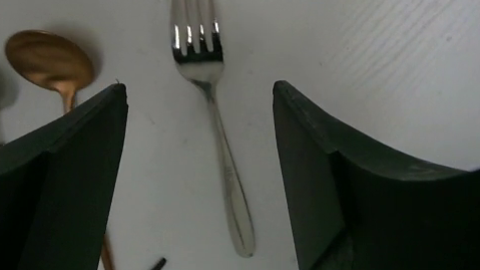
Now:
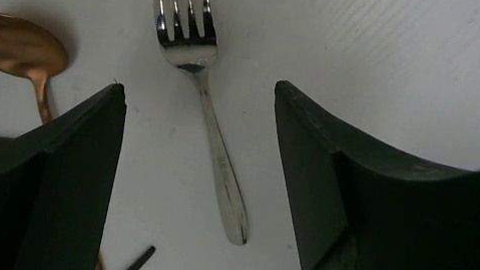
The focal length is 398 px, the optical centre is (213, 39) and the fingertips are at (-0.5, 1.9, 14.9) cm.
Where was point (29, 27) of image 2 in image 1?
[62, 44]
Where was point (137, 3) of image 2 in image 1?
[155, 25]
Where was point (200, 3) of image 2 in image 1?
[209, 24]
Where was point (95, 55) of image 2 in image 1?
[118, 71]
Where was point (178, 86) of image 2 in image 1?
[190, 100]
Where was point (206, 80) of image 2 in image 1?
[215, 93]
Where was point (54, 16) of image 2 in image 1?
[83, 35]
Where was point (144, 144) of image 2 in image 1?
[158, 154]
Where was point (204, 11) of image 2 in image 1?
[213, 32]
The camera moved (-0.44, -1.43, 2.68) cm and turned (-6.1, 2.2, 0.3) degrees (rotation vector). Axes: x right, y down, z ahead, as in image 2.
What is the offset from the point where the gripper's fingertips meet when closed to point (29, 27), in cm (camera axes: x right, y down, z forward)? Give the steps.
In image 1: (62, 44)
Lens distortion: small
With the camera's turn undone = (62, 44) rotated by (6.1, -2.2, -0.3) degrees = (43, 2)
Shift in y = 2 − 27 = -25 px
Pixels from centre = 2 − 39 = -37 px
Depth = (focal length × move down − pixels from centre × move ahead) / shift = (398 × (-1.43) − (-37) × 2.68) / (-25) = (-569.14 − (-99.16)) / (-25) = -469.98 / (-25) = 18.8 cm
Right of the camera = (x − centre x) × depth / focal length = (29 − 213) × 18.8 / 398 = -8.7 cm
Down from the camera = (y − centre y) × depth / focal length = (27 − 39) × 18.8 / 398 = -0.6 cm
From the fingertips = (right, down, depth) − fingertips = (-8.7, -0.6, 18.8) − (-0.5, 1.9, 14.9) = (-8.2, -2.5, 3.9) cm
Between the fingers? no
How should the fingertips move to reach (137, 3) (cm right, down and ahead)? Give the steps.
In image 1: (155, 25)
Lens distortion: small
With the camera's turn undone = (155, 25) rotated by (6.1, -2.2, -0.3) degrees = (138, -18)
Shift in y = -18 − 3 = -21 px
Pixels from centre = -18 − 39 = -57 px
Depth = (focal length × move down − pixels from centre × move ahead) / shift = (398 × (-1.43) − (-57) × 2.68) / (-21) = (-569.14 − (-152.76)) / (-21) = -416.38 / (-21) = 19.8 cm
Right of the camera = (x − centre x) × depth / focal length = (137 − 213) × 19.8 / 398 = -3.8 cm
Down from the camera = (y − centre y) × depth / focal length = (3 − 39) × 19.8 / 398 = -1.8 cm
From the fingertips = (right, down, depth) − fingertips = (-3.8, -1.8, 19.8) − (-0.5, 1.9, 14.9) = (-3.3, -3.7, 4.9) cm
Between the fingers? no
